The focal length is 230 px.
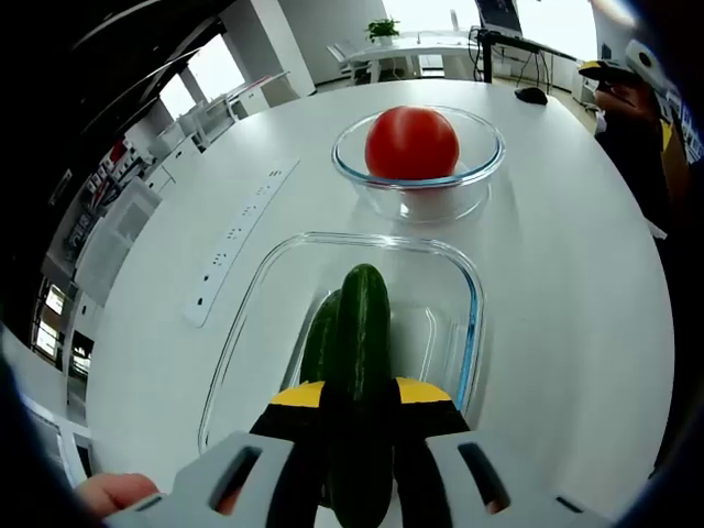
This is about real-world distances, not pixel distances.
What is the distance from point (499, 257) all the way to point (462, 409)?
130 mm

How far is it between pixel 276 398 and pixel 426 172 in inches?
6.82

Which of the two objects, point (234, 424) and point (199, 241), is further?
point (199, 241)

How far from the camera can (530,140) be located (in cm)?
25.3

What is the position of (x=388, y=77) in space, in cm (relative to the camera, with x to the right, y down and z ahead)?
(27.2, -177.7, 162.9)

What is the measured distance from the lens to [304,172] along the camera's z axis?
0.329 m

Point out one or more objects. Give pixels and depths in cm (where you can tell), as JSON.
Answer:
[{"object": "dark green cucumber", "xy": [363, 374], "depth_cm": 9.9}, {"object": "rectangular glass container", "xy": [265, 297]}, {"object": "round glass bowl", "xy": [481, 166]}]

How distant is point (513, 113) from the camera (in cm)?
30.4

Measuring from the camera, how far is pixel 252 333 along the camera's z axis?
8.08 inches

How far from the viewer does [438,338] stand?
0.163m

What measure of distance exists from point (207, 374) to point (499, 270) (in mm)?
308

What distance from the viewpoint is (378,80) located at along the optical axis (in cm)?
161.1

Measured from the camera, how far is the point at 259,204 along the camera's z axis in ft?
1.045

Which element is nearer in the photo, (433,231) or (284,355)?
(284,355)

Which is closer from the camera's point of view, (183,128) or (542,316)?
(542,316)

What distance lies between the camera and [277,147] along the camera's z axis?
0.419 metres

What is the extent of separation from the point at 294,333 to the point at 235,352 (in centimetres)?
7.1

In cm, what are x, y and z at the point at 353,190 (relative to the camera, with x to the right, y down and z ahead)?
(-0.7, -9.3, 27.3)
